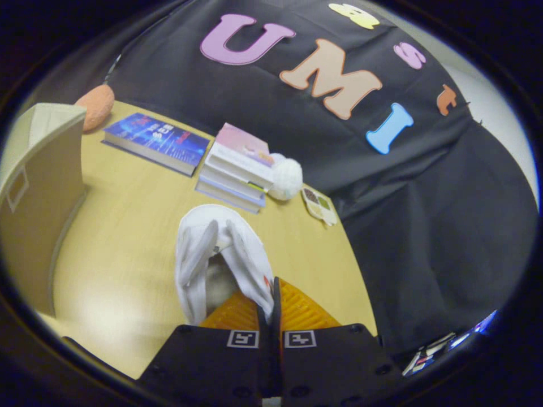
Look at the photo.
**How far away from the viewer does the point at <147, 204> sit?**
about 284mm

**At what distance from the camera does the point at <397, 103> appear?**
about 588mm

**How much extra distance from the camera does the point at <132, 191> have compared with the point at <164, 316>?**
about 111mm

**From the point at <299, 112>, how far is the point at <232, 89>?**
about 278mm

**The point at <299, 112> is less than 400mm from camera, true? Reply YES or NO.**
NO

